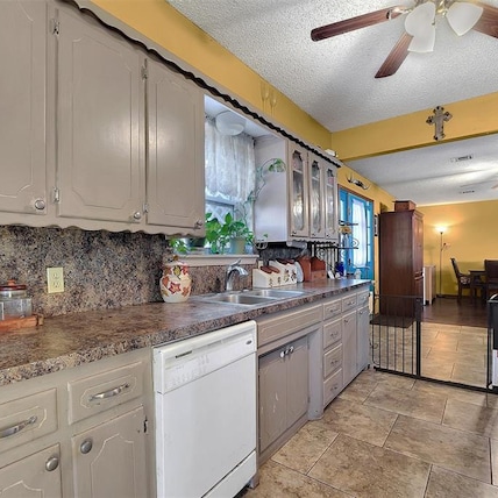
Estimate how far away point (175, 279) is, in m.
1.847
